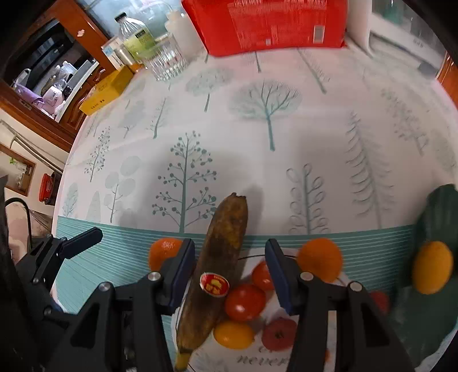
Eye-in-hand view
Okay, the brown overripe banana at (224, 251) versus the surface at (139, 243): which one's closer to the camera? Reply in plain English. Comparing the brown overripe banana at (224, 251) and the surface at (139, 243), the smaller distance from the camera belongs to the brown overripe banana at (224, 251).
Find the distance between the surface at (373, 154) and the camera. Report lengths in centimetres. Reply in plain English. The camera's distance to the surface at (373, 154) comes out to 14.6 centimetres.
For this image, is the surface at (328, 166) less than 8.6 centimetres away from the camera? No
